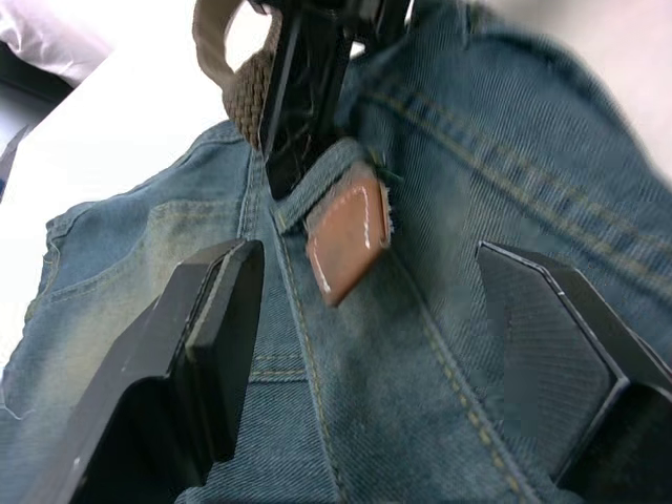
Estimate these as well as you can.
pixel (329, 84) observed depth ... 14 cm
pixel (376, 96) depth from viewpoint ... 17 cm
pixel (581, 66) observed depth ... 13 cm
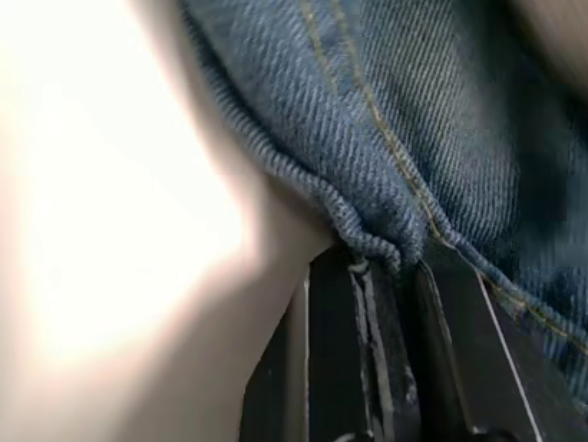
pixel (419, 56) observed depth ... 10 cm
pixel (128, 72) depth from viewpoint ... 9 cm
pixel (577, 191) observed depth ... 10 cm
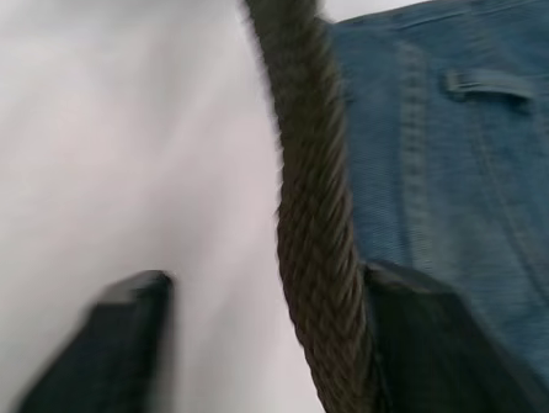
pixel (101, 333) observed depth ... 7 cm
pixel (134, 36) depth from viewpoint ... 24 cm
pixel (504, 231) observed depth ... 22 cm
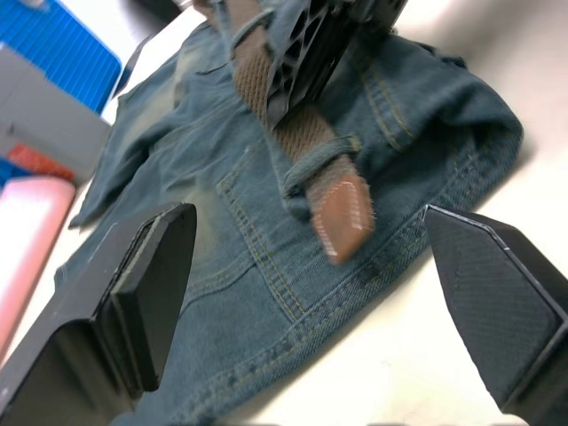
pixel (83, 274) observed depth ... 6 cm
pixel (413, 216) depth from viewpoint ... 16 cm
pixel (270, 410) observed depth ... 15 cm
